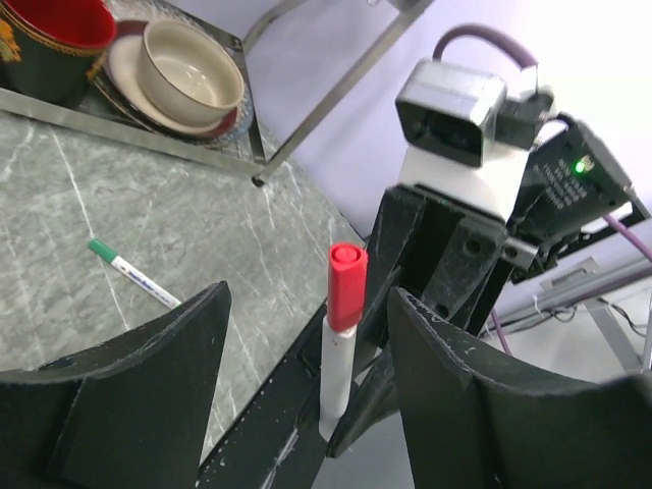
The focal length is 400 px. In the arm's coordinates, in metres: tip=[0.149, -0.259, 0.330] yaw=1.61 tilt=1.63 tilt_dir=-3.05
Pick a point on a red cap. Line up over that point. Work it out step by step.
Red cap: at (347, 259)
Where the gripper would land: (68, 469)
Error right in the picture ≈ -0.009 m (measured in the arm's xy plane; from this camera angle, the point appears right of the landing spot)
Error up in the picture ≈ -0.009 m (measured in the arm's xy plane; from this camera angle, the point appears above the landing spot)
Picture right, in the arm's axes = (cos(yaw), sin(yaw)) = (cos(1.61), sin(1.61)) = (-0.039, 0.999)
Picture up, in the arm's axes = (-sin(yaw), cos(yaw)) = (-0.999, -0.039)
Move = error right × picture right + error up × picture up = -0.009 × (-0.039, 0.999) + (-0.009) × (-0.999, -0.039) = (0.009, -0.009) m
New position = tip + move = (0.149, -0.259) + (0.009, -0.009) = (0.158, -0.268) m
Length of the move = √(0.009² + (-0.009)²) = 0.013 m
Lined up before moving (within 0.02 m)? 0.013 < 0.02, so yes
